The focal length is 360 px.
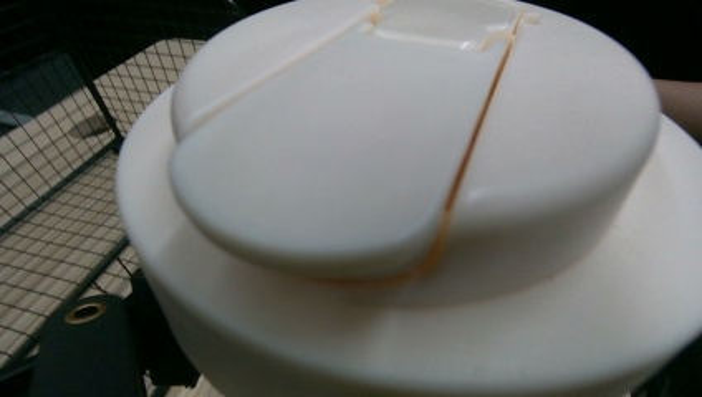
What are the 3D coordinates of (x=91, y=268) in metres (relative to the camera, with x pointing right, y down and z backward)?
(-0.195, 0.053, -0.267)

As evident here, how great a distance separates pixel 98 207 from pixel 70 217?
22 mm

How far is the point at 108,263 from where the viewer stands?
26.9 centimetres

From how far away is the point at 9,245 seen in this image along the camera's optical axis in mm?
285

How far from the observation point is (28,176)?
1.135 feet

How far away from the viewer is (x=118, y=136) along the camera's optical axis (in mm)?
387

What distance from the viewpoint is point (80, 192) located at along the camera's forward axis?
32.8cm

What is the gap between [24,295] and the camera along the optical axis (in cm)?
25.3

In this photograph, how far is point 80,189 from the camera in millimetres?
331

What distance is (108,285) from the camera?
25.9 centimetres

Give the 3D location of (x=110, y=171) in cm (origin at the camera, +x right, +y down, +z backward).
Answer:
(-23.6, -2.7, -34.9)

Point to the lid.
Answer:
[398, 189]

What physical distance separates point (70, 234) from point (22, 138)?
0.185 metres
